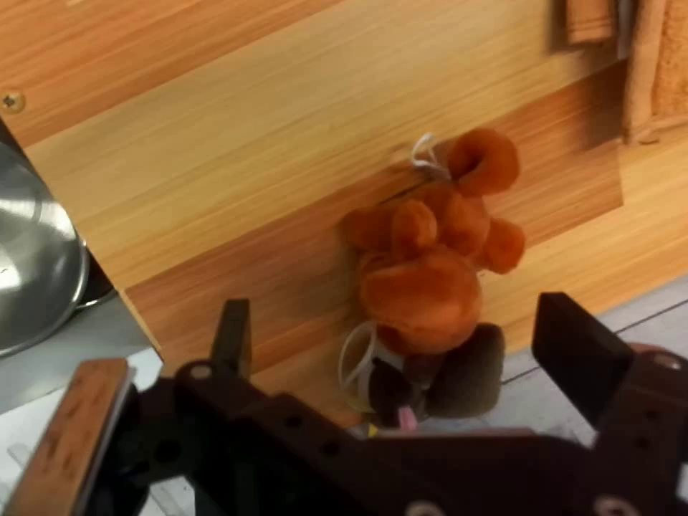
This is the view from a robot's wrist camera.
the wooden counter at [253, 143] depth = 18 cm
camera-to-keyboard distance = can't see any keyboard
